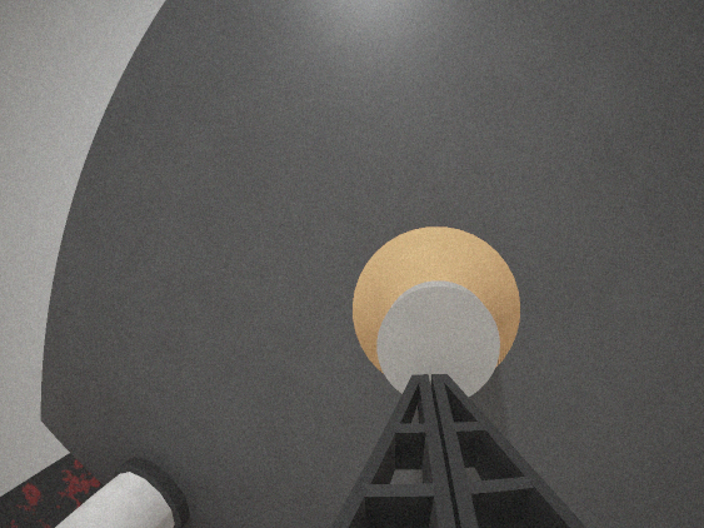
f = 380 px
what's the forward distance to the bottle from the fingertips along the gripper's pointing direction
Use a full sentence.
Looking down the gripper's axis, the fingertips are behind the bottle by 0.9 cm.
gripper to the point at (159, 299): go left or go right? Use a full sentence.
The point at (159, 299) is positioned to the gripper's left.
What planar nudge makes the fingers point straight at the bottle? Use a full sentence.
Before approaching the bottle, the arm must first move 0.2 cm to the right and 1.5 cm up.
Give the horizontal offset in the image from the fingertips to the point at (86, 259). Use a full sentence.
Measured sideways from the fingers, the position of the point at (86, 259) is 28.9 cm to the left.
Distance of the point at (159, 299) from the lens? Use a full sentence.
In this image, the depth of the point at (159, 299) is roughly 26.8 cm.
if the hand moves 30 cm straight ahead, does it still fall short of the point at (86, 259)
True or false?
false
The point at (133, 247): how far in front of the fingers, along the direction the hand points? Use a full sentence.
The point at (133, 247) lies ahead of the gripper tips, along the gripper axis, by 18.5 cm.
The point at (133, 247) left of the gripper? True or false?
true
